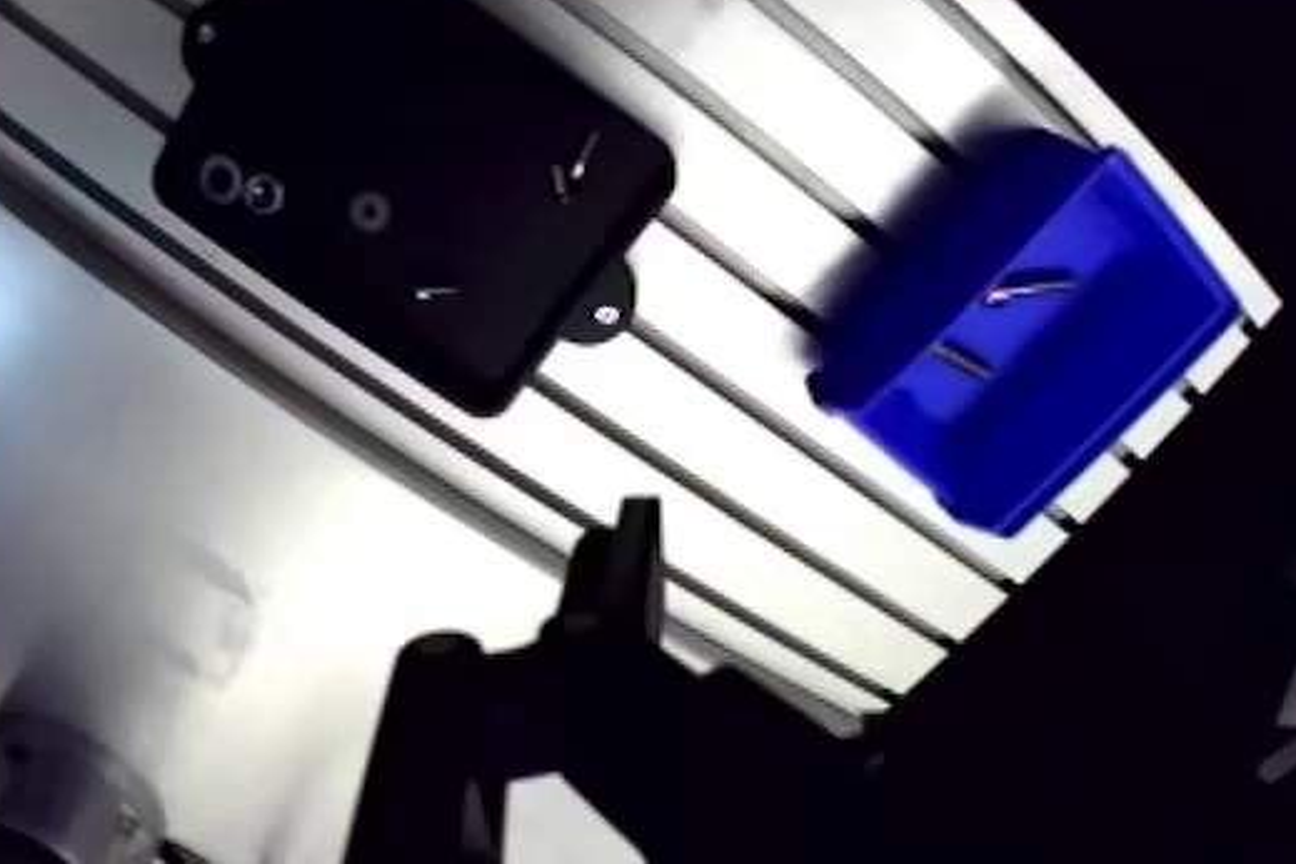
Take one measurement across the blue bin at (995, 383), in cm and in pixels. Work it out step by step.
Real size ~ 12.1 cm
Edge pixels: (932, 237), (1120, 433)
Size in the image = sqrt((1120 - 932)**2 + (433 - 237)**2) = 272 px
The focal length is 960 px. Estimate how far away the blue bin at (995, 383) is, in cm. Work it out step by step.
Distance = focal length * real size / size in the image = 960 * 12.1 / 272 = 42.7 cm
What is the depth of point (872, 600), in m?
0.53
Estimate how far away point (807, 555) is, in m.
0.51
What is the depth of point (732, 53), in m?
0.39
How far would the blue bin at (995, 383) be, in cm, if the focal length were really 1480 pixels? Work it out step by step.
Distance = focal length * real size / size in the image = 1480 * 12.1 / 272 = 65.8 cm
